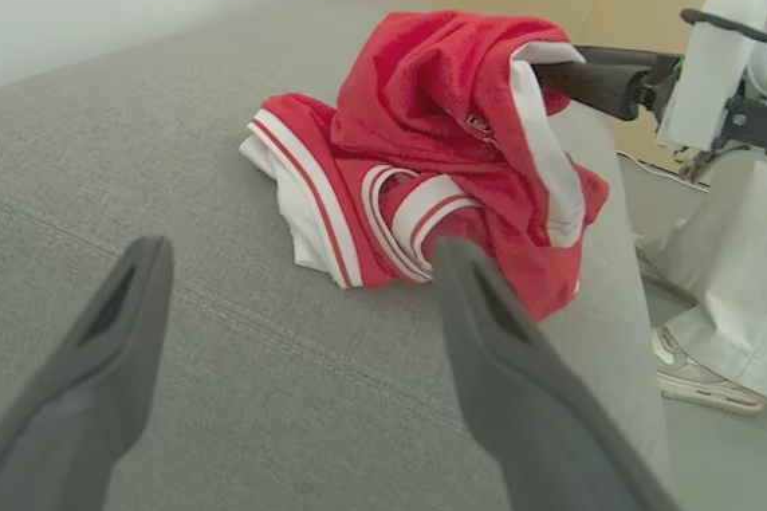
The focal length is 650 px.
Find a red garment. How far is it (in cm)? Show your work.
Pixel: (424, 164)
Edges: (407, 279), (451, 13)
Size in the image = sqrt((451 - 407)**2 + (279 - 13)**2) = 270 px
Actual size ~ 14.2 cm
Depth = focal length * actual size / size in the image = 650 * 14.2 / 270 = 34.2 cm
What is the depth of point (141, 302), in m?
0.092
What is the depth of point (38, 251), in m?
0.377
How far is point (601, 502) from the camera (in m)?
0.065
